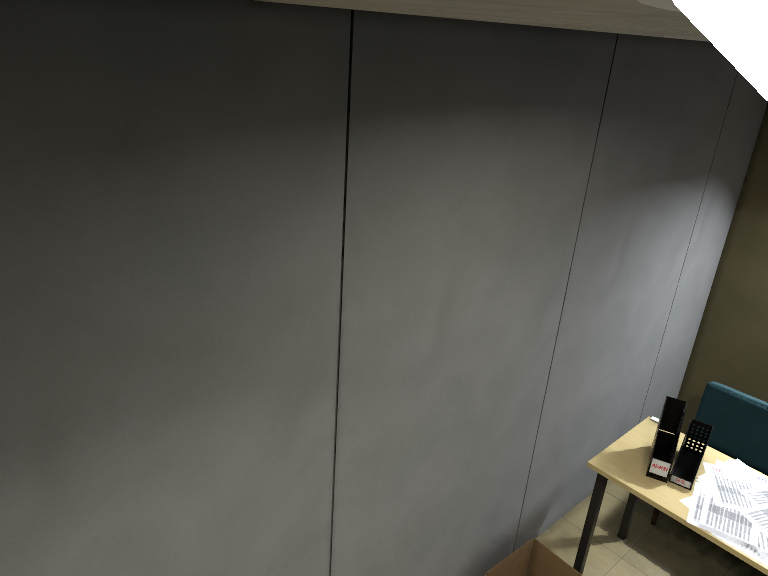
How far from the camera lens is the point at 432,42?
5.235 ft

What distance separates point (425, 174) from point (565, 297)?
112.3 centimetres

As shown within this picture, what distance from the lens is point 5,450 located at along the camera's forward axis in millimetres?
1212

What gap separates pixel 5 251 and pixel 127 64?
407 mm

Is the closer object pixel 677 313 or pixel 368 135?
pixel 368 135

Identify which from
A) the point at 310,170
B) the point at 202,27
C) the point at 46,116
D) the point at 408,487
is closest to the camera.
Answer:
the point at 46,116

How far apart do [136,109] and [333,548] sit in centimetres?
157.4

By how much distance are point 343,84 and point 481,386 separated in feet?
4.448

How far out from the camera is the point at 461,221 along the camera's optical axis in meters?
1.934

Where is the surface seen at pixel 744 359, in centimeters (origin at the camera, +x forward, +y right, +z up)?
(379.3, 226.8, -45.0)

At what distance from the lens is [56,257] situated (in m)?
1.152

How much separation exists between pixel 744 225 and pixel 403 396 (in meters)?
2.730

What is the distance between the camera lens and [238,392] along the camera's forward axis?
5.125ft

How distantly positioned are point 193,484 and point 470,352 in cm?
108.7

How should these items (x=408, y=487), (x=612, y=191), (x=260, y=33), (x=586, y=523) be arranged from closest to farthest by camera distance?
(x=260, y=33) → (x=408, y=487) → (x=612, y=191) → (x=586, y=523)

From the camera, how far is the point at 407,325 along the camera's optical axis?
1931 millimetres

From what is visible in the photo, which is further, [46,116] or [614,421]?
[614,421]

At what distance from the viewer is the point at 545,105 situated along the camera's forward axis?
2021mm

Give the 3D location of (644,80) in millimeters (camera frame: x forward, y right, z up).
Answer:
(2401, 1037, 826)

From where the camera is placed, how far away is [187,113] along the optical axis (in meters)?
1.225

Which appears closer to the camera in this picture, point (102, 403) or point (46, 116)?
point (46, 116)

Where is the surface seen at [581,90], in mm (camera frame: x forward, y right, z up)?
(2132, 698, 698)

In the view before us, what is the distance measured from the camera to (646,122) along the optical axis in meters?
2.530
